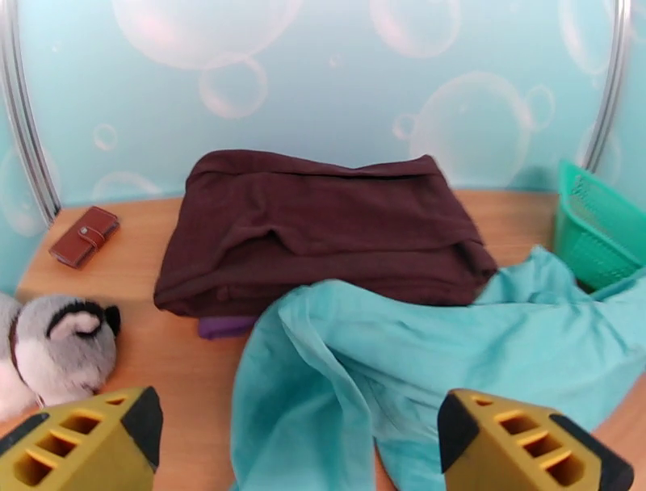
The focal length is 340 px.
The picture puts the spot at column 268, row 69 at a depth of 44 cm.
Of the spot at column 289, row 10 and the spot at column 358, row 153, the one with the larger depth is the spot at column 358, row 153.
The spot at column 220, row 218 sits 38 cm from the camera.
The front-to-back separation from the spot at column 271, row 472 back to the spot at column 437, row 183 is 19 cm.
